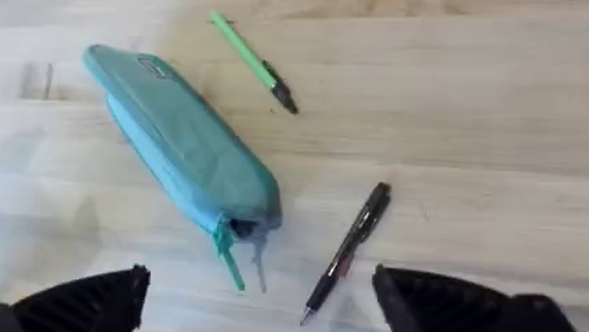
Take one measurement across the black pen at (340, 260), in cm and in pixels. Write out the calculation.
Physical span ~ 14.5 cm
Edges: (301, 324), (387, 186)
Span in pixels = sqrt((387 - 301)**2 + (324 - 186)**2) = 163 px
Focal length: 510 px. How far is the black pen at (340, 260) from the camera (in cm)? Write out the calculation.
Distance = focal length * physical span / span in pixels = 510 * 14.5 / 163 = 45.4 cm
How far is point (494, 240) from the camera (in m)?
0.41
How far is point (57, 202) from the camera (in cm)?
56.8
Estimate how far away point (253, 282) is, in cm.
48.0
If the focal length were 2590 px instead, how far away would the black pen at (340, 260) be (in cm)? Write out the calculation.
Distance = focal length * physical span / span in pixels = 2590 * 14.5 / 163 = 230.4 cm
